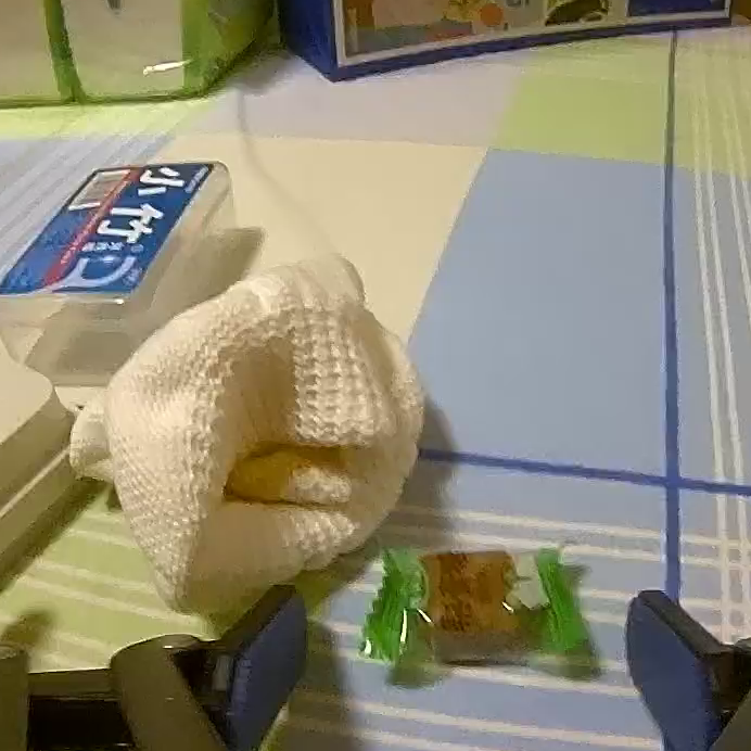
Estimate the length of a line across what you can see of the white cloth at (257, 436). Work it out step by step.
Physical size ≈ 5.9 cm
Opposite edges: (180, 316), (335, 557)
Size in the image = √((335 − 180)² + (557 − 316)²) = 287 px
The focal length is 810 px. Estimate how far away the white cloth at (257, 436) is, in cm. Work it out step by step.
Depth = focal length × physical size ÷ size in the image = 810 × 5.9 ÷ 287 = 16.7 cm
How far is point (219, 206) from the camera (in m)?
0.25
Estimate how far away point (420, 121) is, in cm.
34.7
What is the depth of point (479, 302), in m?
0.25
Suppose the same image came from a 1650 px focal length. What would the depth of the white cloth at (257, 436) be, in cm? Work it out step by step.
Depth = focal length × physical size ÷ size in the image = 1650 × 5.9 ÷ 287 = 33.9 cm
